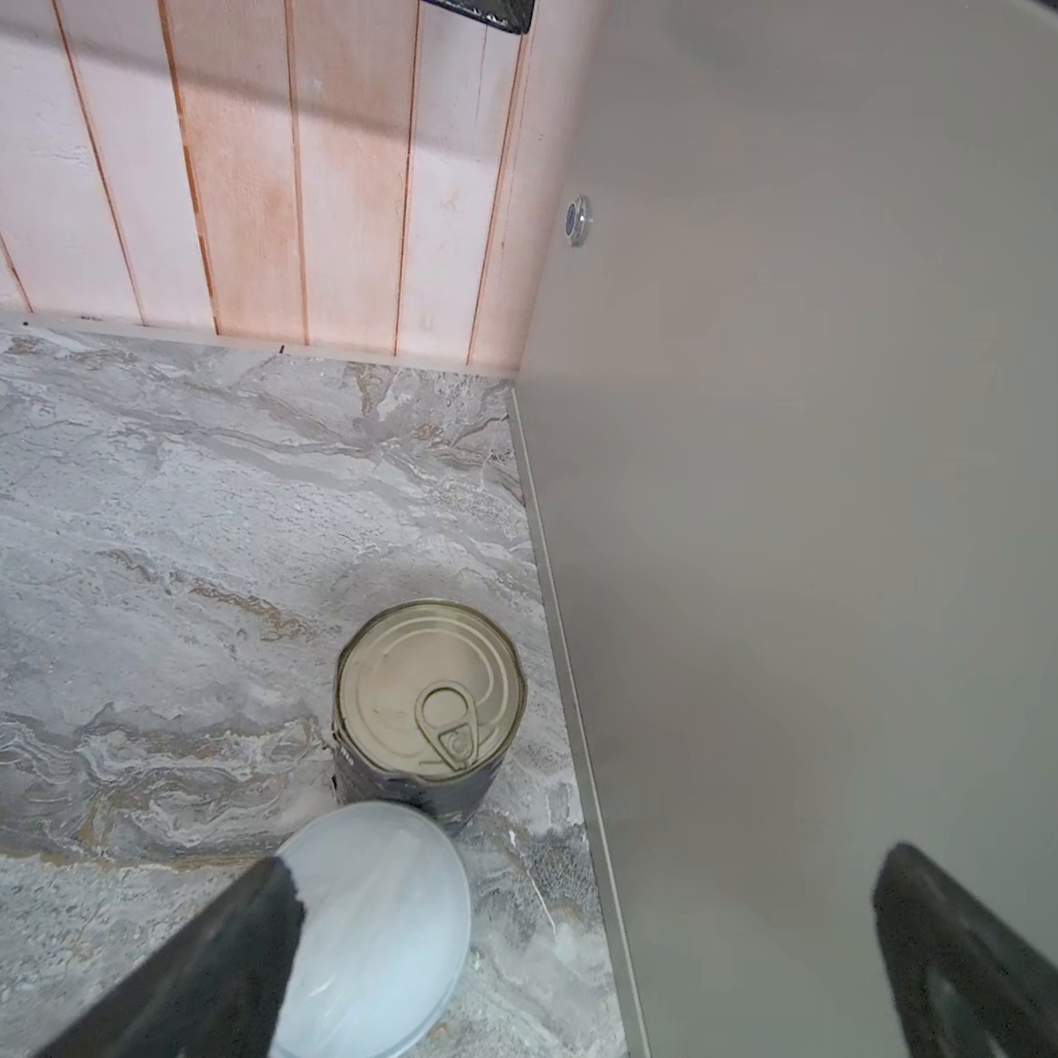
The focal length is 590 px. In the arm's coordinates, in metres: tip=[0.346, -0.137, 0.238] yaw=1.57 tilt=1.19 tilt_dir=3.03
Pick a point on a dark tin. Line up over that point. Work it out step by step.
Dark tin: pixel (428, 697)
Going straight down, the gripper lands at: (460, 999)
Error right in the image ≈ -0.027 m
Error up in the image ≈ 0.087 m
Image right, in the arm's axes = (cos(yaw), sin(yaw)) = (cos(1.57), sin(1.57)) = (0.001, 1.000)
Image up, in the arm's axes = (-sin(yaw), cos(yaw)) = (-1.000, 0.001)
Move = error right × image right + error up × image up = -0.027 × (0.001, 1.000) + 0.087 × (-1.000, 0.001) = (-0.087, -0.027) m
Goal = tip + move = (0.346, -0.137) + (-0.087, -0.027) = (0.259, -0.164) m
Length of the move = √((-0.087)² + (-0.027)²) = 0.091 m
Lined up to begin with (within 0.02 m)? 0.091 ≥ 0.02, so no
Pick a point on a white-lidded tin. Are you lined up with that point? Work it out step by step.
White-lidded tin: pixel (387, 944)
Going straight down, the gripper lands at: (460, 999)
Error right in the image ≈ -0.026 m
Error up in the image ≈ 0.013 m
Image right, in the arm's axes = (cos(yaw), sin(yaw)) = (cos(1.57), sin(1.57)) = (0.001, 1.000)
Image up, in the arm's axes = (-sin(yaw), cos(yaw)) = (-1.000, 0.001)
Move = error right × image right + error up × image up = -0.026 × (0.001, 1.000) + 0.013 × (-1.000, 0.001) = (-0.013, -0.026) m
Goal = tip + move = (0.346, -0.137) + (-0.013, -0.026) = (0.333, -0.163) m
Length of the move = √((-0.013)² + (-0.026)²) = 0.029 m
Lined up (within 0.02 m)? 0.029 ≥ 0.02, so no
